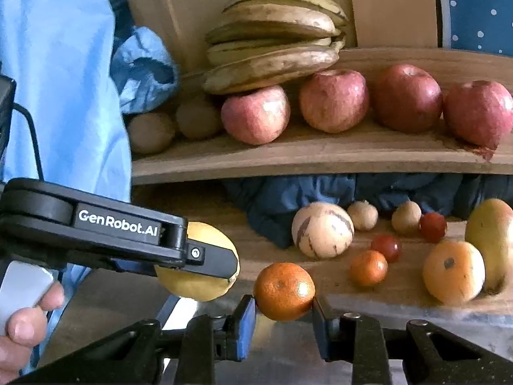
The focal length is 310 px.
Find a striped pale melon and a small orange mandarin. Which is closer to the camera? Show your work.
Striped pale melon: at (322, 230), depth ≈ 24.1 cm
Small orange mandarin: at (284, 291), depth ≈ 13.5 cm
Comparison: 13.5 < 24.1
Closer to the camera: small orange mandarin
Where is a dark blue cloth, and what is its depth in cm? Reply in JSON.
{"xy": [404, 190], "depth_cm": 26.9}
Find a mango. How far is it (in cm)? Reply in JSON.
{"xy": [495, 242], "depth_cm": 19.0}
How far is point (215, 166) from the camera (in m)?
0.283
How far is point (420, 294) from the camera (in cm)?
21.9
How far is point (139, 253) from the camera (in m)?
0.113
